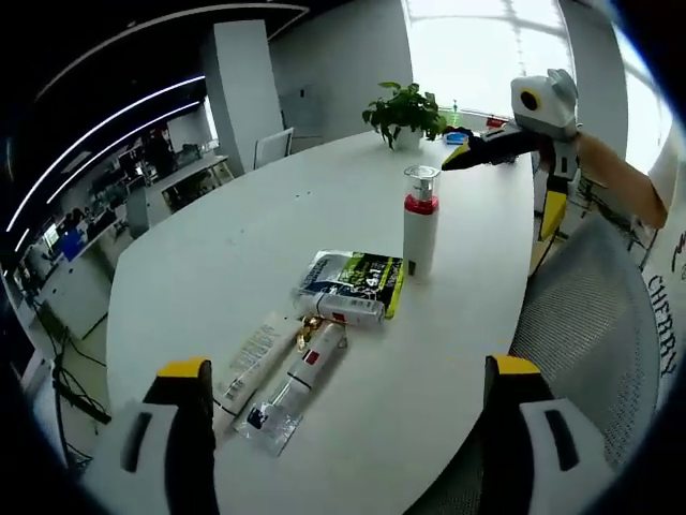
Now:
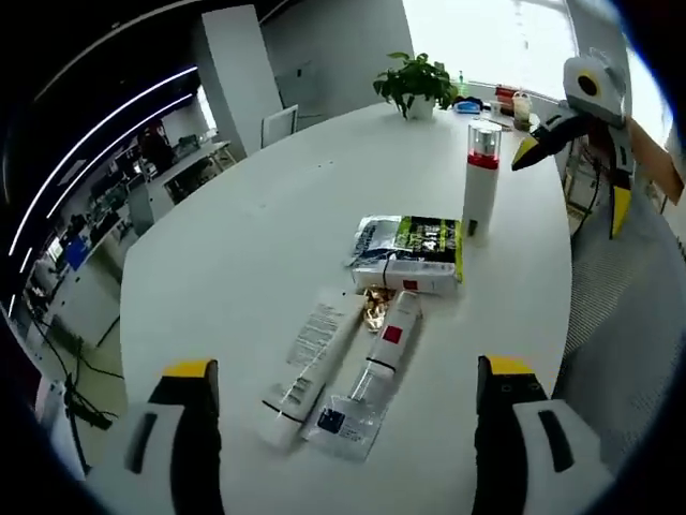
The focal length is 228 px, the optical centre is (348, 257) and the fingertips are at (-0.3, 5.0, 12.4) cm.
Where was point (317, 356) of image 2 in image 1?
[253, 366]
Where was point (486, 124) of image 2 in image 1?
[424, 171]
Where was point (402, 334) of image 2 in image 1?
[318, 359]
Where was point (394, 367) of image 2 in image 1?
[310, 385]
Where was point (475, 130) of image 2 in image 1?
[412, 177]
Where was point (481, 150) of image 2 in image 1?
[419, 196]
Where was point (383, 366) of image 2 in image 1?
[300, 383]
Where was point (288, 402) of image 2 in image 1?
[226, 398]
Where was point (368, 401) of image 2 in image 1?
[285, 409]
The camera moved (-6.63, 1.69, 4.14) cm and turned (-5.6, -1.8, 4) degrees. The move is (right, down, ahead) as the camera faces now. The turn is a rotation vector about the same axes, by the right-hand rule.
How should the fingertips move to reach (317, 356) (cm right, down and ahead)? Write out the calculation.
Match in image 1: (253, 366)
Lens distortion: too large to triangulate
Estimated depth ≈ 20.0 cm
Right of the camera ≈ -2.9 cm
Down from the camera ≈ 9.4 cm
From the fingertips = (right, down, depth) − fingertips = (-2.9, 9.4, 20.0) − (-0.3, 5.0, 12.4) = (-2.6, 4.4, 7.6) cm
If I closed now, would that point be between the fingertips? no
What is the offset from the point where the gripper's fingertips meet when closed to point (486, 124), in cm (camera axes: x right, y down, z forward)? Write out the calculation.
Match in image 1: (424, 171)
Lens distortion: too large to triangulate
Estimated depth ≈ 18.6 cm
Right of the camera ≈ 15.3 cm
Down from the camera ≈ -14.7 cm
From the fingertips = (right, down, depth) − fingertips = (15.3, -14.7, 18.6) − (-0.3, 5.0, 12.4) = (15.6, -19.7, 6.2) cm
If I closed now, would that point be between the fingertips? no
